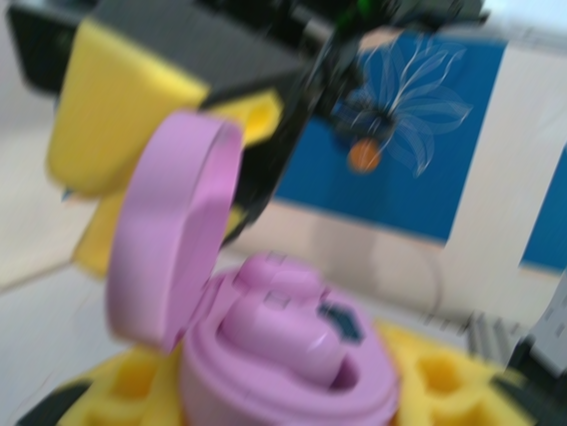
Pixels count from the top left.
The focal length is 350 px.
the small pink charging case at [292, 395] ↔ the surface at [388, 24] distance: 19 cm
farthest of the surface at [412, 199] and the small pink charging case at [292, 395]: the surface at [412, 199]
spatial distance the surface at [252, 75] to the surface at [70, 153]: 5 cm
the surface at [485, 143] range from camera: 60 cm
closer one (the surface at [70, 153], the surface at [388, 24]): the surface at [70, 153]
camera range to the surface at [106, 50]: 8 cm
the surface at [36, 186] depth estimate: 59 cm
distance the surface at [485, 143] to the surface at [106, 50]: 66 cm
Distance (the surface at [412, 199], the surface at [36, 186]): 68 cm
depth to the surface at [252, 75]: 9 cm
